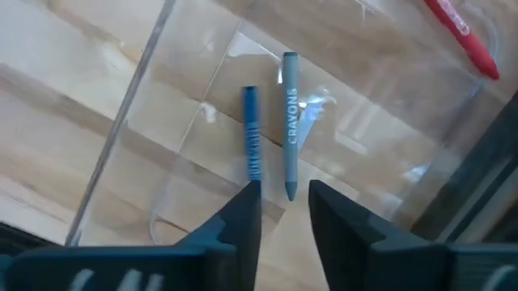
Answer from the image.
What's the distance from my viewpoint to the grey-blue crayon near (289, 121)? A rough figure will do.
Approximately 16 cm.
how far is the blue crayon near (252, 132) in front of gripper along the direction its pointing
A rough figure will do.
6 cm along the approach axis.
Side of the blue crayon near (252, 132) with respect to the end effector: left or right?
Left, judging by the image.
hand lined up w/ the grey-blue crayon near (289, 121) to within 3 cm?
yes
